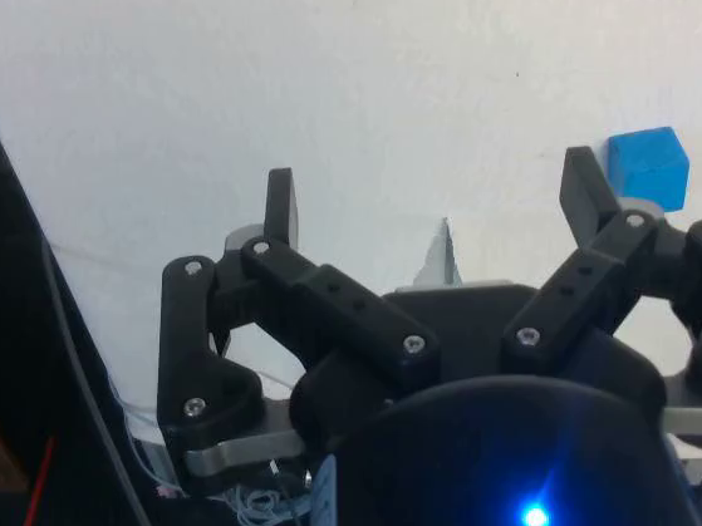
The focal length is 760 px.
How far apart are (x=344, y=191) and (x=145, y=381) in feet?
1.198

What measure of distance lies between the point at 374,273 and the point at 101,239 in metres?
0.264

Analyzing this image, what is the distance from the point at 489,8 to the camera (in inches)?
22.13

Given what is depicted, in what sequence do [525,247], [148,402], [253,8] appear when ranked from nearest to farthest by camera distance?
[253,8]
[525,247]
[148,402]

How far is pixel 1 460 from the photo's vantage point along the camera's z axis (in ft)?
3.491

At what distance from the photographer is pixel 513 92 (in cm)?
61.0

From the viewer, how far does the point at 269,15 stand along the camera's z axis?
56.6 cm

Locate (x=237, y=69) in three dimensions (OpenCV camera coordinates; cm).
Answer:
(-8.8, -15.0, 59.6)

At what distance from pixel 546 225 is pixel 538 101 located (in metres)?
0.135

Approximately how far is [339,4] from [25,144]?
29.3 cm

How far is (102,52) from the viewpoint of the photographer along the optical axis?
585 mm

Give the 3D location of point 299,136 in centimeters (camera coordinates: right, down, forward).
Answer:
(-4.3, -10.6, 63.9)

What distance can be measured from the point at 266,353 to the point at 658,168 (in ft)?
1.451

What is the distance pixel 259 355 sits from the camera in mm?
843

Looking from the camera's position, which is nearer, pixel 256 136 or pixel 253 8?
pixel 253 8

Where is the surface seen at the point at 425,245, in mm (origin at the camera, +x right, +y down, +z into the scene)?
(70, -17, 725)

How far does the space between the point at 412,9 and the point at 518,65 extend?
3.75 inches

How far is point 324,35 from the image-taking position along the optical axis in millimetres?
576

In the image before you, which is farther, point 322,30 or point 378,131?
point 378,131

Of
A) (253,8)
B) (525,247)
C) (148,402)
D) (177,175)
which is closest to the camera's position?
(253,8)

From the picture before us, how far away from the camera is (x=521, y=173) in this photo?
66.7 cm

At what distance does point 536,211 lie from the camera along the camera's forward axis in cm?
69.6

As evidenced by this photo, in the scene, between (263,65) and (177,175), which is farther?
(177,175)
